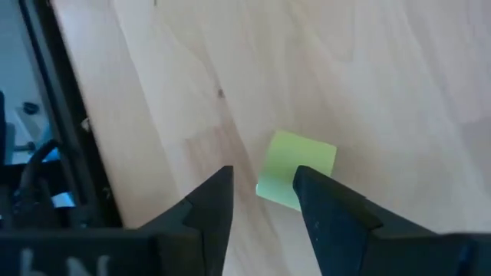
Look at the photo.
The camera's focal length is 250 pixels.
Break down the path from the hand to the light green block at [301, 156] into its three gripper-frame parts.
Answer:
13 millimeters right / 12 millimeters up / 1 millimeter back
